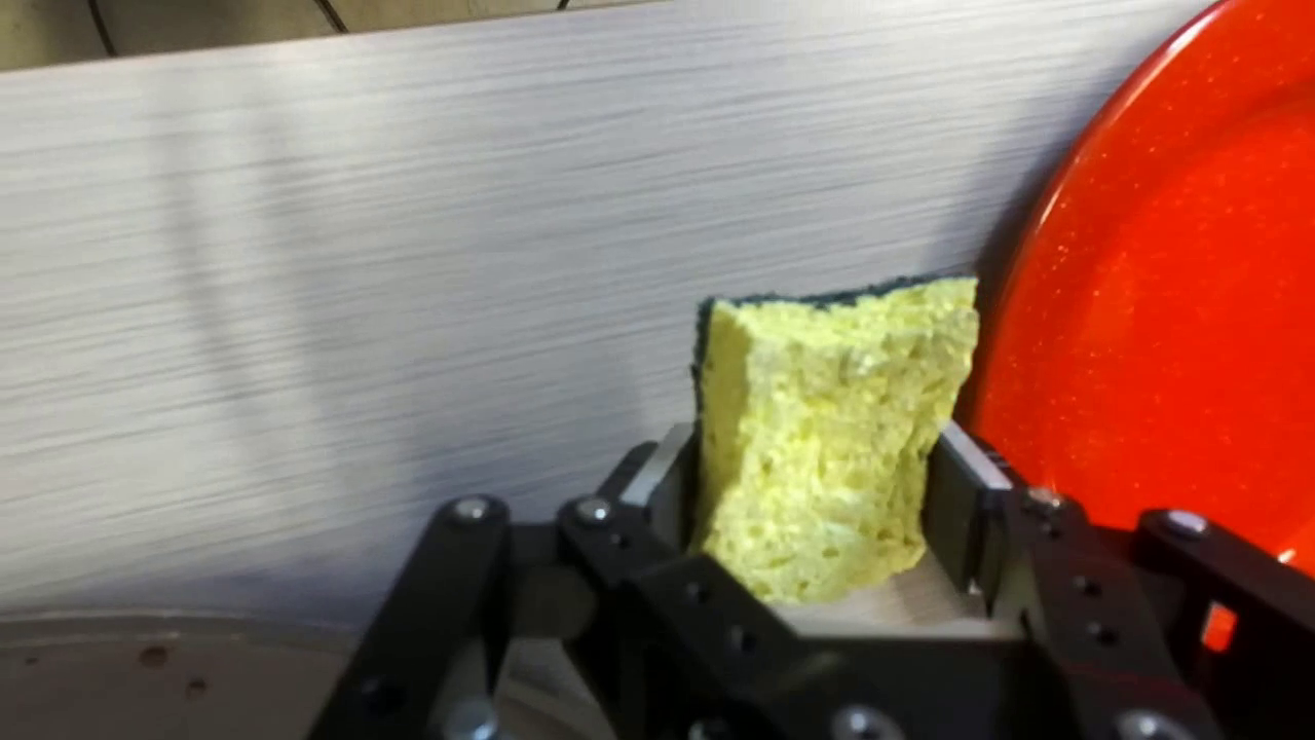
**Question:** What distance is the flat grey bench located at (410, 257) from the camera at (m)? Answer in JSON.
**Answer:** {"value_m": 0.180}

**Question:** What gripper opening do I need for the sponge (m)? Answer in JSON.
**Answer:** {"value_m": 0.046}

